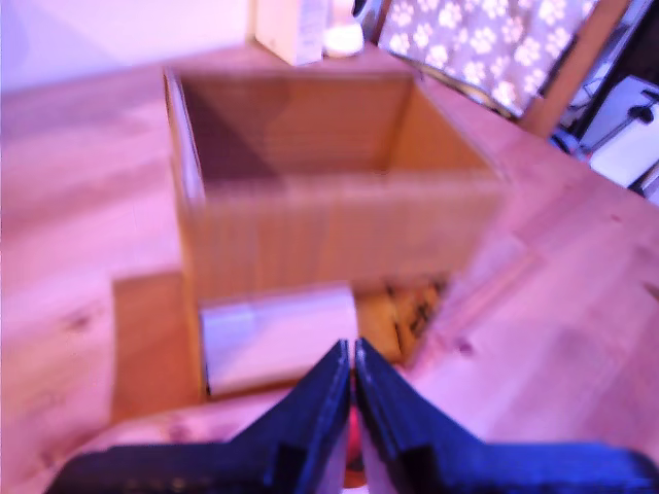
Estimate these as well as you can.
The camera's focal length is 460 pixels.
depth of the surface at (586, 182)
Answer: 54.7 cm.
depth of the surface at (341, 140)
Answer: 30.0 cm.
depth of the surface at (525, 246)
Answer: 45.1 cm.
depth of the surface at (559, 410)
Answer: 33.3 cm.
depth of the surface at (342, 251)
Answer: 21.9 cm.
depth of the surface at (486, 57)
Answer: 64.9 cm.
